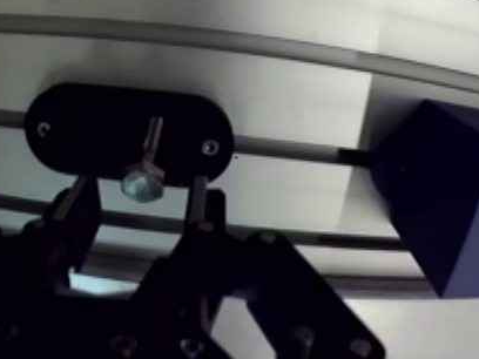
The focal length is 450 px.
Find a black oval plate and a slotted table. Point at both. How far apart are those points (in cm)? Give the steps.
Black oval plate: at (87, 129), depth ≈ 20.7 cm
Slotted table: at (186, 22), depth ≈ 20.2 cm
Offset across the image ≈ 6.8 cm
Depth offset = 20.7 - 20.2 = 0.5 cm
Distance = sqrt(offset across the image^2 + depth offset^2) = sqrt(6.8^2 + 0.5^2) = 6.8 cm
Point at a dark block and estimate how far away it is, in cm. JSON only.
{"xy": [457, 194], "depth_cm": 17.5}
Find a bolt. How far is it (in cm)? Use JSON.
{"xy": [147, 158], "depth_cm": 18.3}
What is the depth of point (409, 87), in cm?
21.4
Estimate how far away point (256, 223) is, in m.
0.238
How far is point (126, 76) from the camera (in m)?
0.211
